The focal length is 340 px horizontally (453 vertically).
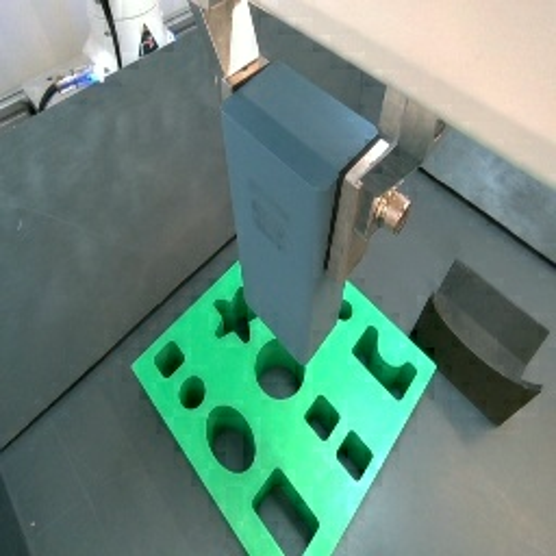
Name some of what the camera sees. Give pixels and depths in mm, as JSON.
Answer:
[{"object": "green board", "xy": [207, 370], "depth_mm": 352}, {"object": "grey block", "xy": [294, 207], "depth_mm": 120}]

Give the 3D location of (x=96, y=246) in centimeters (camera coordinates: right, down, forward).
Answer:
(-20.3, -3.0, 39.3)

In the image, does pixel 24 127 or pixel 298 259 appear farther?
pixel 24 127

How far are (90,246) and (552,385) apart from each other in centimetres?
55.9

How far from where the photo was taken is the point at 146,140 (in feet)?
1.33

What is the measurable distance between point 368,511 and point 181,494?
0.19 metres

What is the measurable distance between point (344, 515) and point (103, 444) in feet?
0.84

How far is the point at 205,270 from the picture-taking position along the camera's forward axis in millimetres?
476

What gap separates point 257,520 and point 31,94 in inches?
25.58

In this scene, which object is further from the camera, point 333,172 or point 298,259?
point 298,259

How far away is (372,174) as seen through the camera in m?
0.10

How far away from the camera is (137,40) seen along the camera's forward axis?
0.55 meters

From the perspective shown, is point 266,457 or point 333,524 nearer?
point 333,524

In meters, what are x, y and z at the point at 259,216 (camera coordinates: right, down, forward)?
(-0.005, -0.020, 0.142)

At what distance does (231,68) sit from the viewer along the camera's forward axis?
0.13 m

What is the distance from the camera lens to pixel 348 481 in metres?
0.30

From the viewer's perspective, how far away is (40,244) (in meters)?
0.35

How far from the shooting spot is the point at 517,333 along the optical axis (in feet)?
1.35
